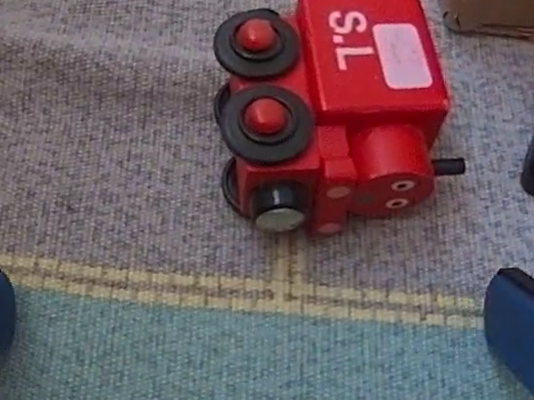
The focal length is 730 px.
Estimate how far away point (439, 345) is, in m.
0.146
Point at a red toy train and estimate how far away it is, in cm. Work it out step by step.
Position in the image: (331, 109)
Opposite edges: (222, 133), (445, 86)
Span in pixels = √((445 − 222)² + (133 − 86)²) = 228 px
Physical span ≈ 4.9 cm
Distance from the camera = focal length × physical span / span in pixels = 730 × 4.9 / 228 = 15.7 cm
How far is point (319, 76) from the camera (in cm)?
15.3
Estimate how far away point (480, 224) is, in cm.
16.2
